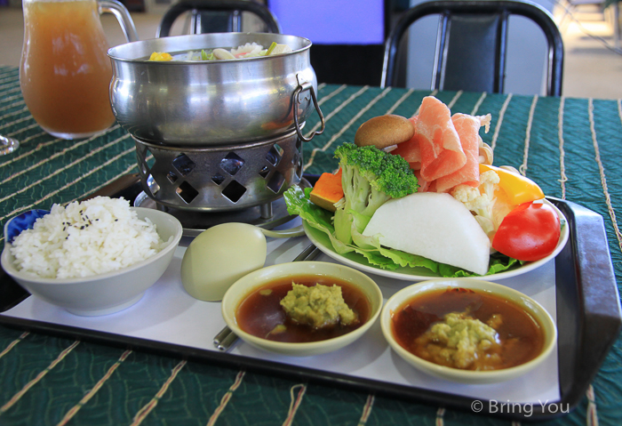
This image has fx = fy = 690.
how far away is the plate of vegetables @ (428, 203) from the white daikon slice @ (433, 230)

2.1 cm

Estimate the distance between the camera and the white daikon slice @ (433, 230).

49.7 cm

Report the depth value at the stainless steel pot @ (211, 92).

49.8 cm

Report the depth value at the broccoli floret @ (369, 185).

52.6 cm

The white oval plate @ (425, 272): less than 20 cm from camera?

No

The point at (268, 67) or the point at (97, 336): which one is farther away from the camera?

The point at (268, 67)

